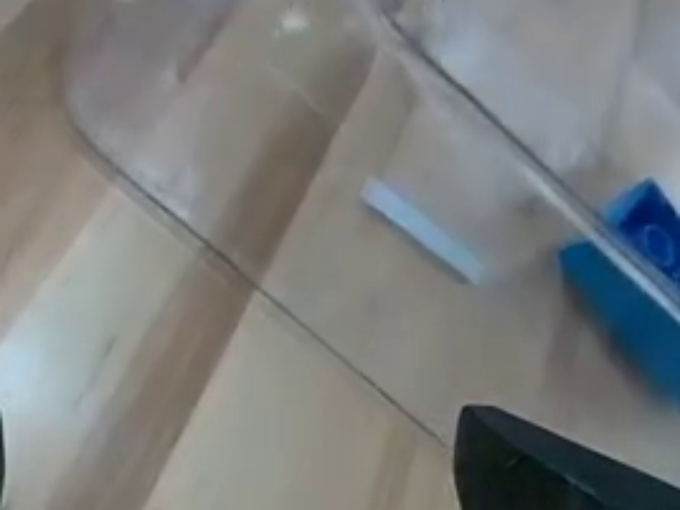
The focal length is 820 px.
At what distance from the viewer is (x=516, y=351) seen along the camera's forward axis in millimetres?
253

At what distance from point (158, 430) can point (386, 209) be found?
10.1 cm

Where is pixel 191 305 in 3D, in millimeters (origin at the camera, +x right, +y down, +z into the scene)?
(-35, 12, 193)

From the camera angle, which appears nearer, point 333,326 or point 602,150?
point 333,326

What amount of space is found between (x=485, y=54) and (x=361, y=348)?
0.443ft

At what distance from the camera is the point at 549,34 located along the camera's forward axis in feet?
1.10

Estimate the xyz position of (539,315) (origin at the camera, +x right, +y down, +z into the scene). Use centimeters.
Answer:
(5.8, 1.9, 26.5)

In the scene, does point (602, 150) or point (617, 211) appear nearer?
point (617, 211)

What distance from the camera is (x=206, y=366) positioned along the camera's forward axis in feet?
0.62

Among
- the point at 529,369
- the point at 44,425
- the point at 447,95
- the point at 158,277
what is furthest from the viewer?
the point at 447,95

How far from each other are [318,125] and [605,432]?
12.4 cm

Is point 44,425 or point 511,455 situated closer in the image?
point 511,455

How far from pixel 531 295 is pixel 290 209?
0.09 m

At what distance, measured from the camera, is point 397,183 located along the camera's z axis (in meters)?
0.25

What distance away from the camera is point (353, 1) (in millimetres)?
276

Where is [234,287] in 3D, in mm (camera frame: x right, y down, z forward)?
(-26, 8, 203)

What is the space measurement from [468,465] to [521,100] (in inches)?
8.57

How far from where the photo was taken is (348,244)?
23.1 centimetres

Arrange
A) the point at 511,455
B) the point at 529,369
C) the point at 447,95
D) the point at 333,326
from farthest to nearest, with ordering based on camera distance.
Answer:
the point at 447,95
the point at 529,369
the point at 333,326
the point at 511,455

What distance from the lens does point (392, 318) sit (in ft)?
0.75

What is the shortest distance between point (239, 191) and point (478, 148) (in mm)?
96

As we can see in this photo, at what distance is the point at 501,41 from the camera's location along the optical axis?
1.031 ft

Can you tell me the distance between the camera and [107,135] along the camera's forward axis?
19.9cm
